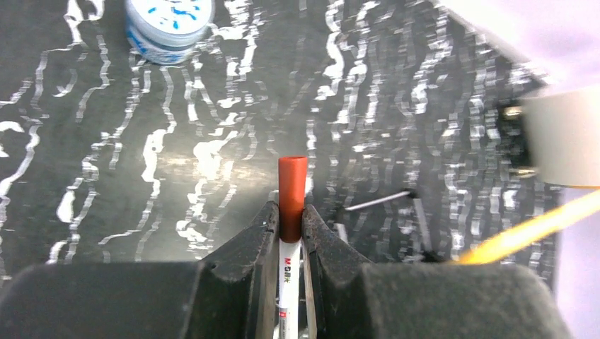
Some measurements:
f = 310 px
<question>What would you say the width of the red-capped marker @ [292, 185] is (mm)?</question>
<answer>11</answer>
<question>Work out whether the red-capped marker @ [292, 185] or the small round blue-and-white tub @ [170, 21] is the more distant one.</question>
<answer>small round blue-and-white tub</answer>
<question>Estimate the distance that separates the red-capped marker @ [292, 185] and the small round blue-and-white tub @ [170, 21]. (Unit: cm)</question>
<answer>19.1</answer>
